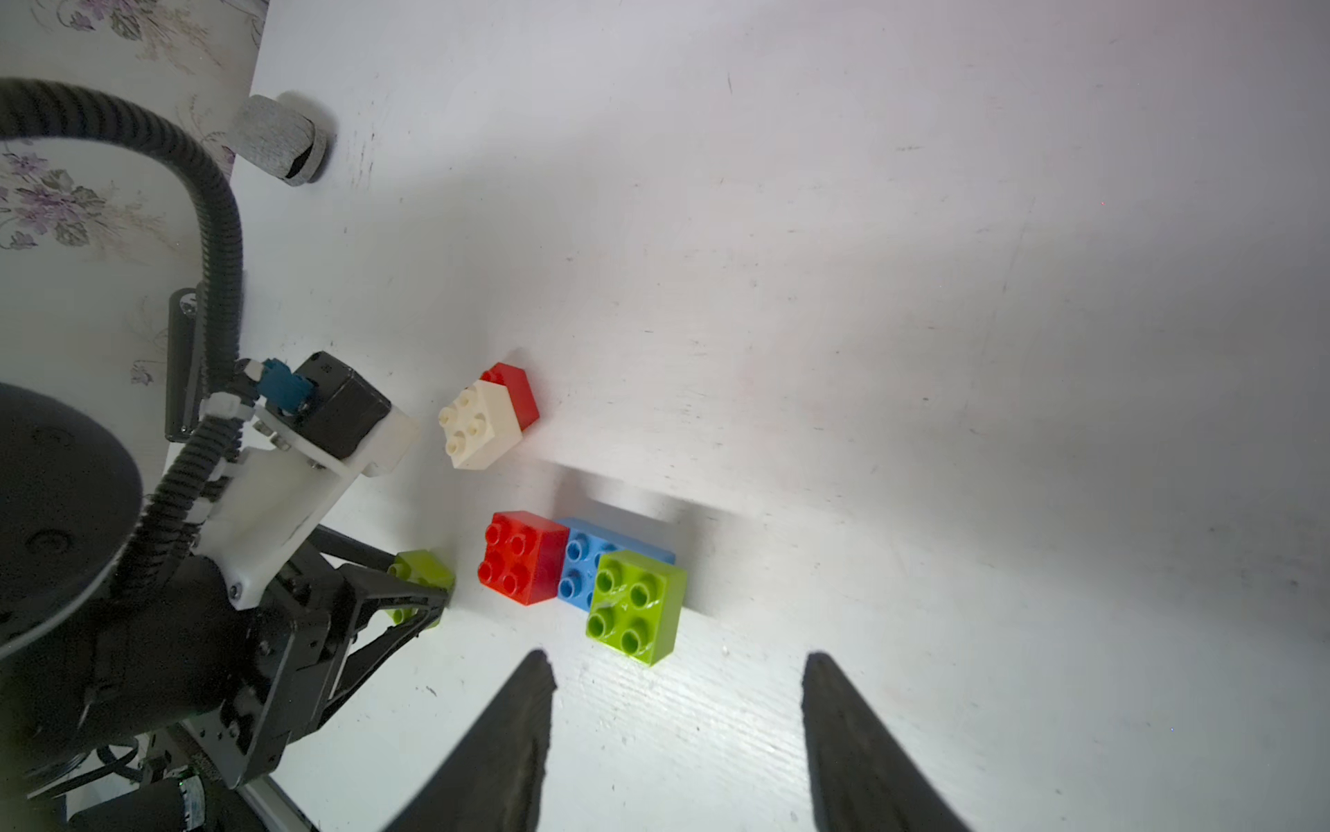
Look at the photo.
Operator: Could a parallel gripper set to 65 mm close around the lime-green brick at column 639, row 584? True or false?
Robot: true
